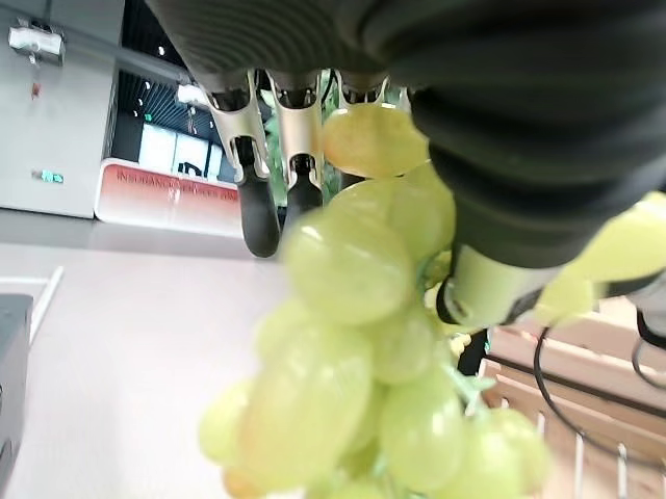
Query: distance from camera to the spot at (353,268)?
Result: 3.2 inches.
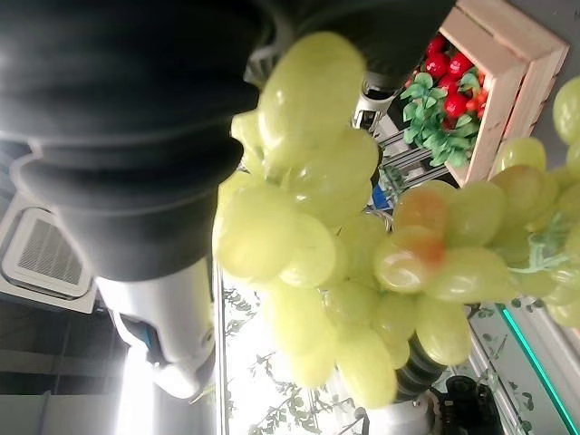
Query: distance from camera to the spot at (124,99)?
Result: 3.2 inches.
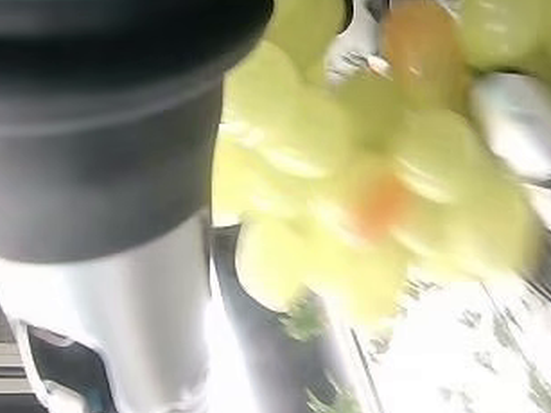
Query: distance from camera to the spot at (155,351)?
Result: 4.4 inches.
